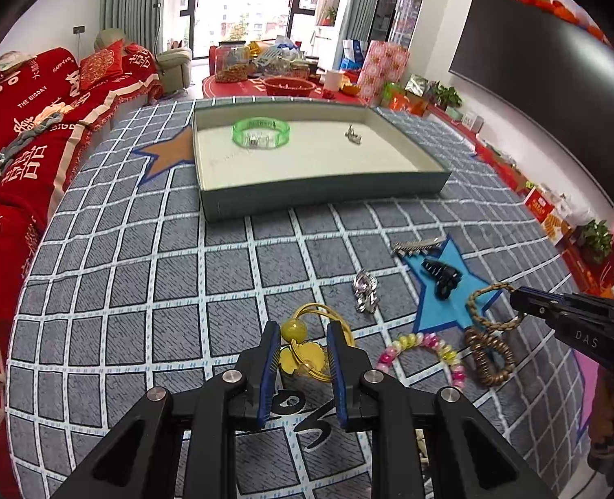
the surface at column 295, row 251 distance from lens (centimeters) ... 19.2
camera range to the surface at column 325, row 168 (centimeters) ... 27.1
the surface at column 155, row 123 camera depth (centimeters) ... 32.8
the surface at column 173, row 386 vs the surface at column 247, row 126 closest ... surface at column 173, row 386
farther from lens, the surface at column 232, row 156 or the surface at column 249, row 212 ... surface at column 232, row 156
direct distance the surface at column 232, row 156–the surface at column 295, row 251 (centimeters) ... 15.1
